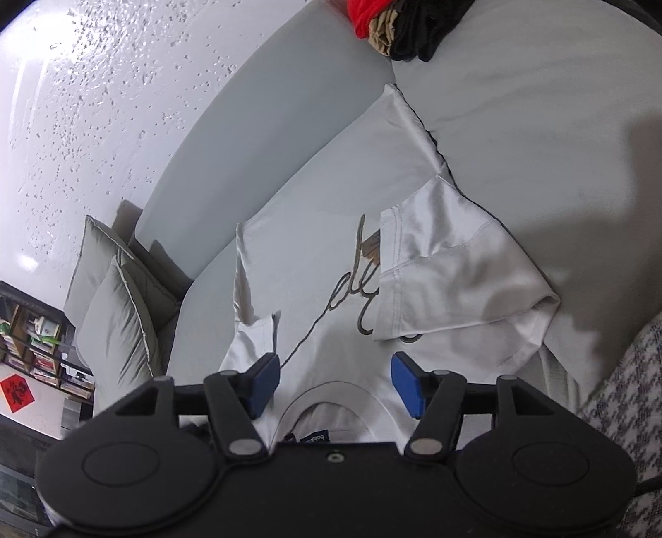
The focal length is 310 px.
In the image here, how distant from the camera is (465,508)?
39mm

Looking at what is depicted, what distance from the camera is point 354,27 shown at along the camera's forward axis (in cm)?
38.7

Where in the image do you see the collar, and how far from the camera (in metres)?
(331, 392), 0.287 metres

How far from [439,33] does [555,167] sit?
28.6 centimetres

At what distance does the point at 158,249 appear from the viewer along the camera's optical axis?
88.8cm

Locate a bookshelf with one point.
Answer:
(32, 343)

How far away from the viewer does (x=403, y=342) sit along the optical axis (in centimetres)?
25.2

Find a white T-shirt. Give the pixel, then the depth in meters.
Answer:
(314, 248), 0.441 meters

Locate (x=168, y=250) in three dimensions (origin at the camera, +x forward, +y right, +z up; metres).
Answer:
(0.875, -0.536, 0.122)

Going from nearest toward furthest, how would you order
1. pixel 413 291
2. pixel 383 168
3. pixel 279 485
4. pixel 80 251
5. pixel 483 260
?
pixel 279 485
pixel 483 260
pixel 413 291
pixel 383 168
pixel 80 251

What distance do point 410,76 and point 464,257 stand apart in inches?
13.35

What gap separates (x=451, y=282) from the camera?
24.4 cm

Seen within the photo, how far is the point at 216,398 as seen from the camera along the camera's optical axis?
76 mm

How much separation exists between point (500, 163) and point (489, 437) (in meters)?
0.246

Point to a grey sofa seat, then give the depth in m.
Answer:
(516,123), 0.207 m

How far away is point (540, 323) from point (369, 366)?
15.0 cm

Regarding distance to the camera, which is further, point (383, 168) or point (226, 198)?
point (226, 198)

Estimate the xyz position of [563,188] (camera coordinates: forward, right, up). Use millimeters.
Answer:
(167, 161, 71)

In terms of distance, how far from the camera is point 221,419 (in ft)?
0.217

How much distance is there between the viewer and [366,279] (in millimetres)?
327

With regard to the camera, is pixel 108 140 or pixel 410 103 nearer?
pixel 410 103
